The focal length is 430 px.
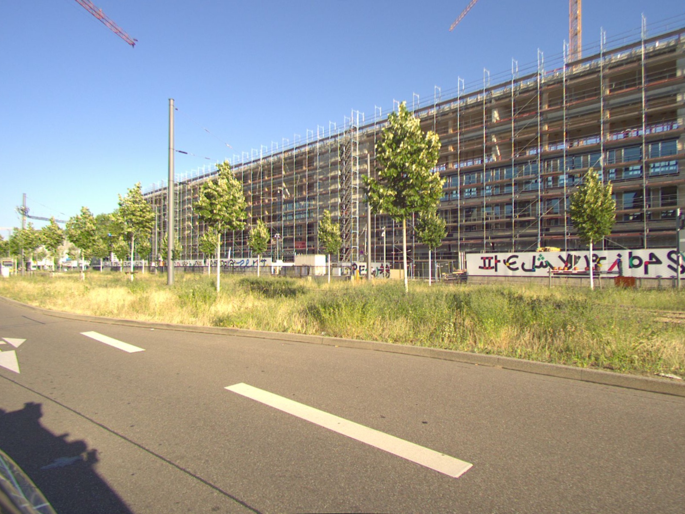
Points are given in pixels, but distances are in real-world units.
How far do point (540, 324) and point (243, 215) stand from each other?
1349 cm

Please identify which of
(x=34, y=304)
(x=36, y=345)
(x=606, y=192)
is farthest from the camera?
(x=606, y=192)

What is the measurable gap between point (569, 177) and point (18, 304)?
44.3 meters

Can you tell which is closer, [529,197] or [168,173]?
[168,173]

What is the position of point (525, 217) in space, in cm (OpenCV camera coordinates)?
(1953, -413, 4547)

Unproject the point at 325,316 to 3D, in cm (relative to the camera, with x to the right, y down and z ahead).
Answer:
(-33, 114, 847)

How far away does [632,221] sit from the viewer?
1471 inches

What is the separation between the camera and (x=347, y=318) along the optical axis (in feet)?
26.8

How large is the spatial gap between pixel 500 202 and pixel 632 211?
38.3 ft

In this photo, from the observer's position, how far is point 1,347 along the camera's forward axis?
7675mm

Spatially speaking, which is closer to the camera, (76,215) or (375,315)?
(375,315)

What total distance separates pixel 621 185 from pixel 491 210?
12.2 metres

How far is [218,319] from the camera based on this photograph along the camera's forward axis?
9.01m

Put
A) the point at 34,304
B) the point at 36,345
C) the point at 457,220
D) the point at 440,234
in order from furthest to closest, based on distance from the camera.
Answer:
the point at 457,220
the point at 440,234
the point at 34,304
the point at 36,345

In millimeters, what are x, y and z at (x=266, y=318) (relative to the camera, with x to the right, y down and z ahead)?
(-1690, 1332, 9545)

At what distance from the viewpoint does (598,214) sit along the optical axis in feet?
67.7

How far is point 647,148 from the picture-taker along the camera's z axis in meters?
36.6

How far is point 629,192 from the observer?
38.7 meters

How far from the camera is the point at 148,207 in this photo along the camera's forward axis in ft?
82.6

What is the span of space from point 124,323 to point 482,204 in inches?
1633

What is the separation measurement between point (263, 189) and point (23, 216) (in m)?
37.1

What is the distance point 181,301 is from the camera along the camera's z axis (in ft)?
42.4

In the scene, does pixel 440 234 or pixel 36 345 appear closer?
pixel 36 345
